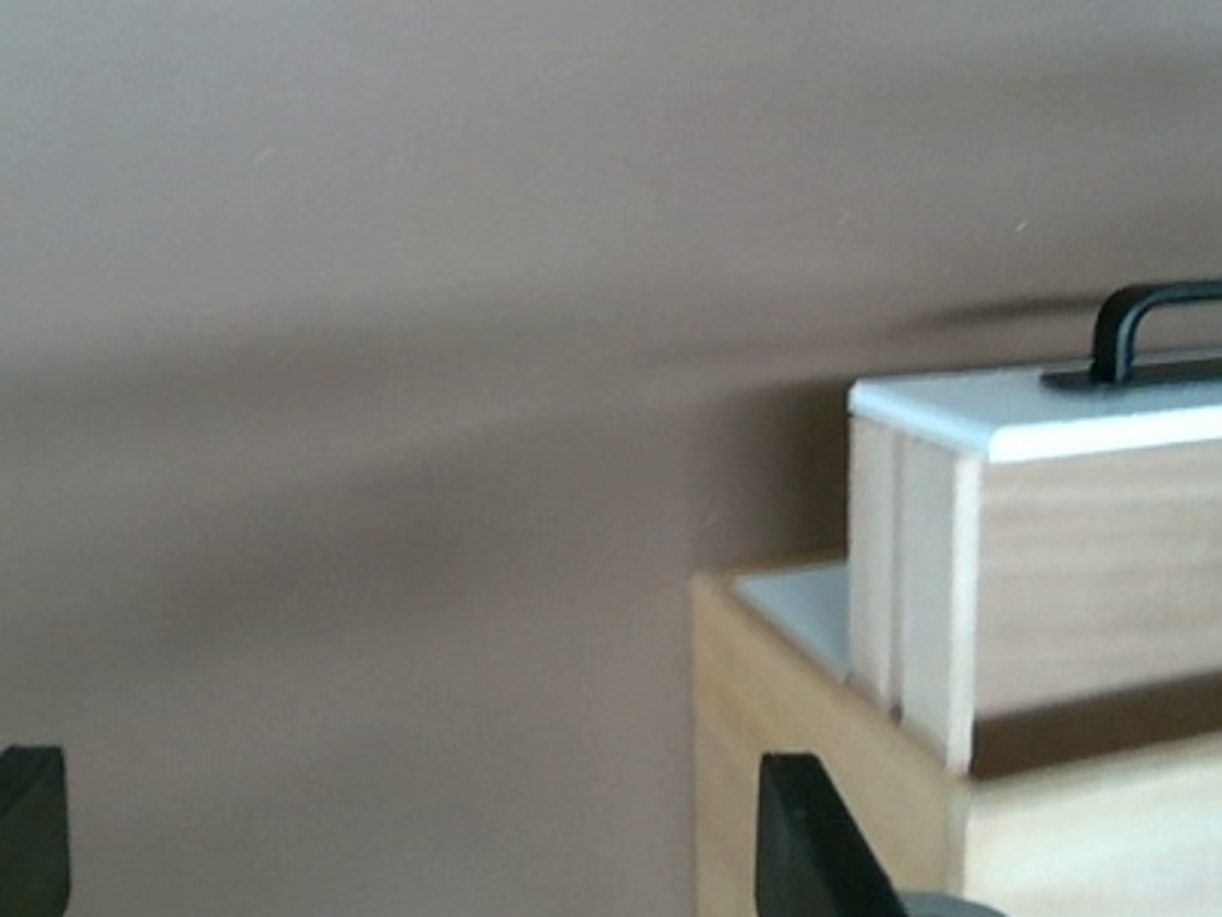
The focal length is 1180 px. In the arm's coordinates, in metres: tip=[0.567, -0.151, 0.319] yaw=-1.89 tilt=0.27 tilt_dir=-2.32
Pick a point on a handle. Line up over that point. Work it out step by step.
Handle: pixel (1117, 328)
Going straight down, the gripper lands at: (271, 338)
Offset right in the picture ≈ 0.275 m
Offset up in the picture ≈ 0.013 m
Picture right, in the arm's axes = (cos(yaw), sin(yaw)) = (cos(-1.89), sin(-1.89)) = (-0.314, -0.949)
Picture up, in the arm's axes = (-sin(yaw), cos(yaw)) = (0.949, -0.314)
Move = offset right * picture right + offset up * picture up = 0.275 * (-0.314, -0.949) + 0.013 * (0.949, -0.314) = (-0.074, -0.265) m
New position = tip + move = (0.567, -0.151) + (-0.074, -0.265) = (0.493, -0.416) m
Distance to move = sqrt((-0.074)^2 + (-0.265)^2) = 0.275 m
Lined up before moving (within 0.02 m)? 0.275 >= 0.02, so no
